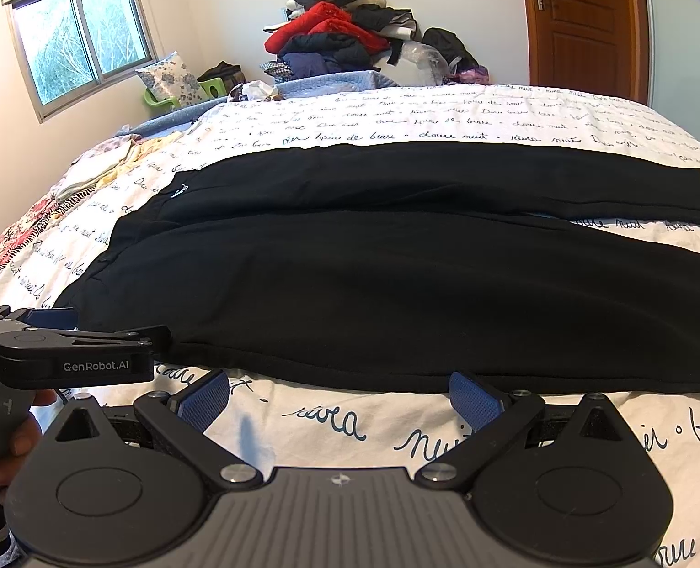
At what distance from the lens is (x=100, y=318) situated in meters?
0.258

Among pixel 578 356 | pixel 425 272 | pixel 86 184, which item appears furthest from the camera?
pixel 86 184

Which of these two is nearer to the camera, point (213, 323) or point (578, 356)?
point (578, 356)

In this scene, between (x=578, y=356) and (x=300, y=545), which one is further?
(x=578, y=356)

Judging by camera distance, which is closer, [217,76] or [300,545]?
[300,545]

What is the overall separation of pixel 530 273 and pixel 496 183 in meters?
0.110

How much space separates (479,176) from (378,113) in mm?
361

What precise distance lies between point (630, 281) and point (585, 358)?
0.277ft

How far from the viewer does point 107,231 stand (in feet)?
1.378

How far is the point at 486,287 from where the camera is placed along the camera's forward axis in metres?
0.196

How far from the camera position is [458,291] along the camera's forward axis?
0.658 feet

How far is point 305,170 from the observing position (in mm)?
357

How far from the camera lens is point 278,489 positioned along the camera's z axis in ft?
0.166

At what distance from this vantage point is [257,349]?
7.81 inches

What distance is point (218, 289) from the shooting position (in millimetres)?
252

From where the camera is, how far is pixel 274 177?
370 millimetres

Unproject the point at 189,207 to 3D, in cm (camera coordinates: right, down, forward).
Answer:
(-19.4, -9.4, 37.4)

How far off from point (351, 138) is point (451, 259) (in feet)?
1.065

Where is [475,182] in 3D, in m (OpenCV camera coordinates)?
(0.110, -0.089, 0.275)

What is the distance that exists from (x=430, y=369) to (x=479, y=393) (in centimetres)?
7.0

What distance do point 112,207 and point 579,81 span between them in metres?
2.772

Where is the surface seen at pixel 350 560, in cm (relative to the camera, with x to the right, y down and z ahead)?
(0.0, 3.8, 3.6)

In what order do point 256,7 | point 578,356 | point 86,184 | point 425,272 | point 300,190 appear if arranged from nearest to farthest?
point 578,356 < point 425,272 < point 300,190 < point 86,184 < point 256,7
